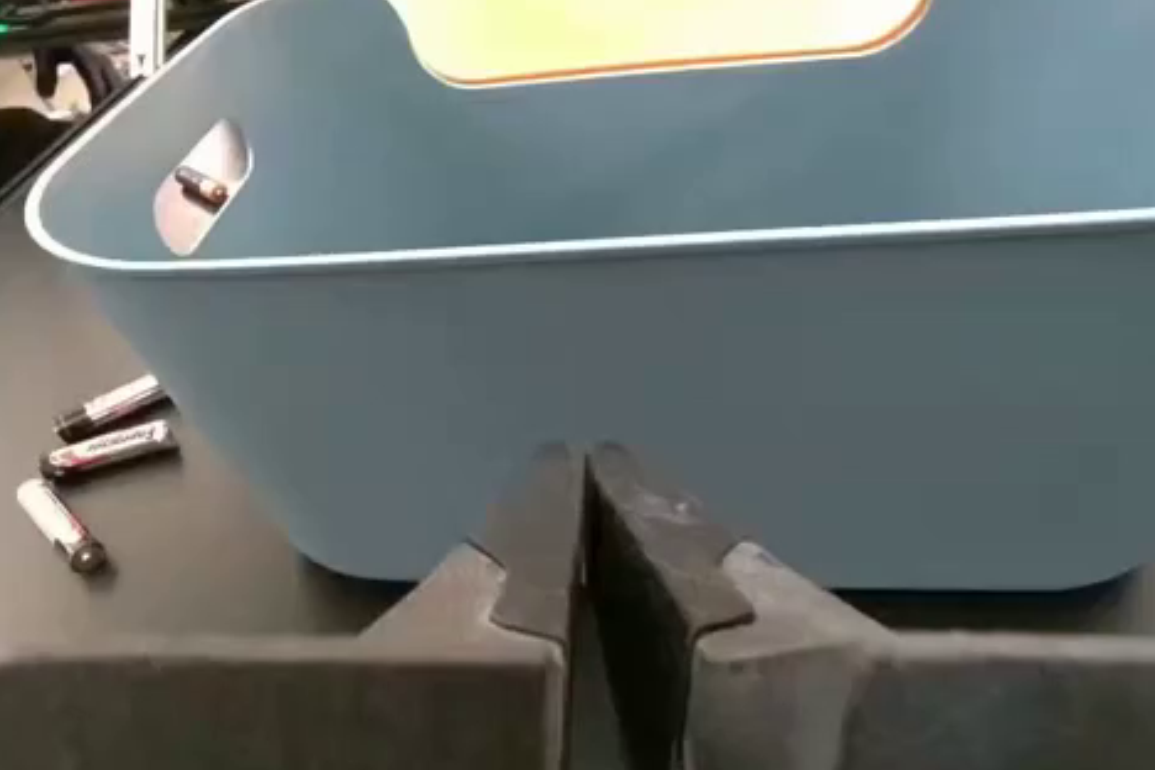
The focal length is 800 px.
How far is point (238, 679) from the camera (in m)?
0.03
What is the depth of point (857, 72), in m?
0.29
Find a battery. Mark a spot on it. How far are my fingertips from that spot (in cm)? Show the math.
Where the fingertips would meet: at (567, 475), depth ≈ 10.9 cm
Battery: at (149, 438), depth ≈ 27.6 cm
Forward = object depth - fingertip depth = 27.6 - 10.9 = 16.7 cm
Right of the fingertips ≈ -12.9 cm
Down from the fingertips ≈ 1.6 cm
Distance = √(forward² + right² + down²) = √(16.7² + (-12.9)² + 1.6²) = 21.2 cm
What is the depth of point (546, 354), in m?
0.15
